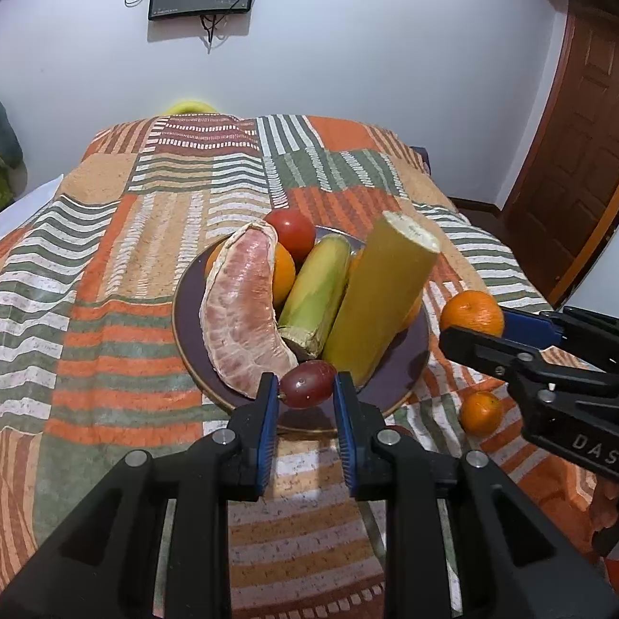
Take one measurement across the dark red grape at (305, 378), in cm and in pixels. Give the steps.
Actual size ≈ 1.9 cm
Edges: (297, 366), (321, 403)
Size in the image = sqrt((321 - 297)^2 + (403 - 366)^2) = 44 px
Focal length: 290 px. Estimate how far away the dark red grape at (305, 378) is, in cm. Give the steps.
Depth = focal length * actual size / size in the image = 290 * 1.9 / 44 = 12.5 cm
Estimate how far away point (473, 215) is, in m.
1.773
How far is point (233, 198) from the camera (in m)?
0.320
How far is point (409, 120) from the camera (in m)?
1.236
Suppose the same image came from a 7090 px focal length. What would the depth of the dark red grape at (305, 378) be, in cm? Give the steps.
Depth = focal length * actual size / size in the image = 7090 * 1.9 / 44 = 306.2 cm
